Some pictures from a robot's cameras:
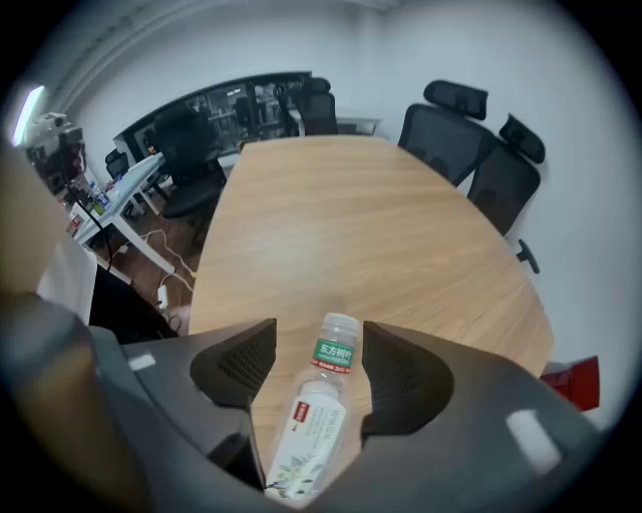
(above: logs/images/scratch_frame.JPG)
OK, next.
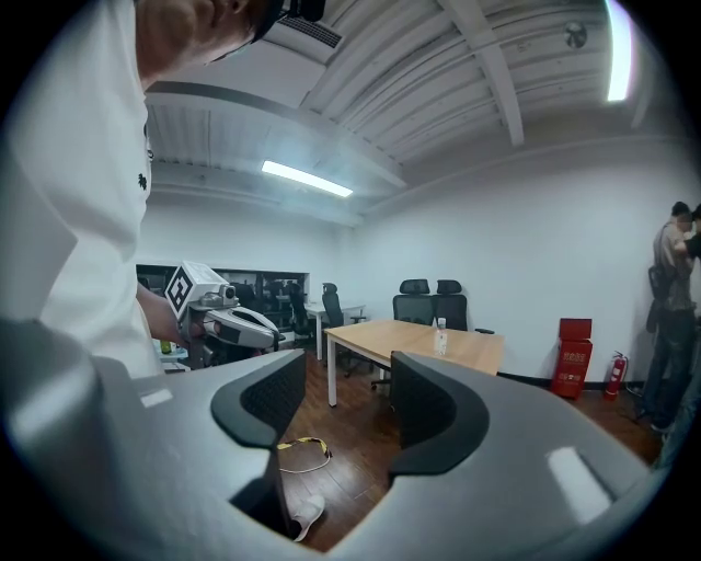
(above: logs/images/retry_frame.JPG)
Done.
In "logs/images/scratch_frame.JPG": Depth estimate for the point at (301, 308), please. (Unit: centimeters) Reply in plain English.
Its depth is about 24.2 cm.
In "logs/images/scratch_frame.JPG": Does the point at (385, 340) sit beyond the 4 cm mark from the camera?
Yep.
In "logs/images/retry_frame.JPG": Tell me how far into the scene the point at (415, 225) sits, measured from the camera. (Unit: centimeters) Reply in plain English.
197.6 cm or so.
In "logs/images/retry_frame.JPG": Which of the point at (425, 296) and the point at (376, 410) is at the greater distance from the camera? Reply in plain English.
The point at (425, 296) is more distant.
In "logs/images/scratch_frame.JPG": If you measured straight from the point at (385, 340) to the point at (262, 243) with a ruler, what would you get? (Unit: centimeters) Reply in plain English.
~29.7 cm
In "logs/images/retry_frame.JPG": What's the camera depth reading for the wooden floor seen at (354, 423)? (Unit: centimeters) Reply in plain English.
It's about 92.4 cm away.
